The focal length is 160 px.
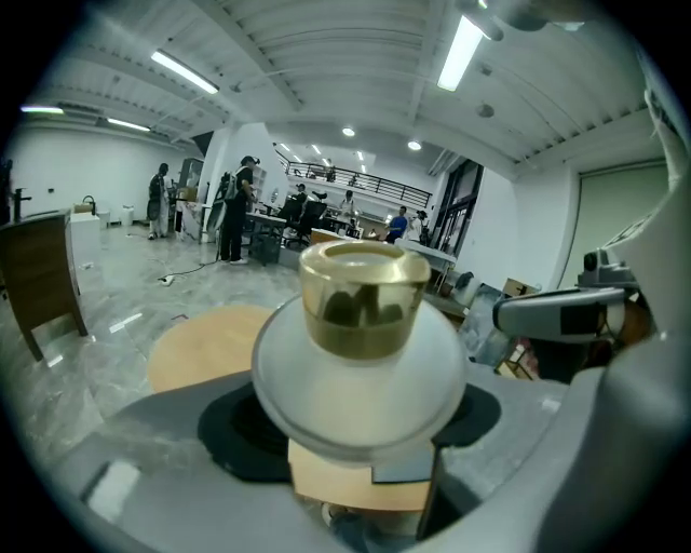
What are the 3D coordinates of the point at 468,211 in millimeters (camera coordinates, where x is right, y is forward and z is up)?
(3019, 3442, 1768)

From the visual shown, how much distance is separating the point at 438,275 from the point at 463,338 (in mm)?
1814

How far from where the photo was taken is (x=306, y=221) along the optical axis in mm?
2954

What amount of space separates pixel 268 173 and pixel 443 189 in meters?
6.240

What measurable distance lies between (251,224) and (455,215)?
17.582 ft

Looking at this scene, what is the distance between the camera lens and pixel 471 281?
89.25 inches

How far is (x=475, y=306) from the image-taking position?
1576mm

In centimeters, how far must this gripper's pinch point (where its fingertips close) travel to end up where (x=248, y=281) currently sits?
204.9

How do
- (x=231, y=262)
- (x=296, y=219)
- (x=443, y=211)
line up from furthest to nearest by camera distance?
(x=443, y=211) > (x=296, y=219) > (x=231, y=262)

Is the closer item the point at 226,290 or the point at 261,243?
the point at 226,290

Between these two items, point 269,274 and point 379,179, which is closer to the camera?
point 269,274

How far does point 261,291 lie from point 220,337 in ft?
4.515

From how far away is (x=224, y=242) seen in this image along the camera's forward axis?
204.5 cm

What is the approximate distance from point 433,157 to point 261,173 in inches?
232.22

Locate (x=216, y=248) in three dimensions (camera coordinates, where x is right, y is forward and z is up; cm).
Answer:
(-242.2, 246.0, 57.2)

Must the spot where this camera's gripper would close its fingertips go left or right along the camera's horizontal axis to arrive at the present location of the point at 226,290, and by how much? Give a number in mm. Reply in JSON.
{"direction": "left", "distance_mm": 1264}

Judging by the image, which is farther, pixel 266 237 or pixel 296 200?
pixel 296 200

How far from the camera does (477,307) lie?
5.034 feet

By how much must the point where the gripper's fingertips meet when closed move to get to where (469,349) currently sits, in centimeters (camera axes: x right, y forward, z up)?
(128.6, 134.7, -69.6)

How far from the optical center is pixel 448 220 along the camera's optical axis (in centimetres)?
464.4

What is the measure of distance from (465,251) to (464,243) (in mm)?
219

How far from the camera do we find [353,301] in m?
0.072

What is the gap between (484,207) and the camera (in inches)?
98.81

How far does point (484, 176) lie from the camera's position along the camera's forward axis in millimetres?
2563

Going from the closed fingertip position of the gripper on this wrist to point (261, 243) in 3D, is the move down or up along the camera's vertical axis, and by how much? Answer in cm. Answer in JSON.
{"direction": "up", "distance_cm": 65.3}

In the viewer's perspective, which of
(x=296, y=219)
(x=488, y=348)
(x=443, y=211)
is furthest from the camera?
(x=443, y=211)

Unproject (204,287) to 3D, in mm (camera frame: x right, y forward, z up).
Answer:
(-1451, 1316, -76)
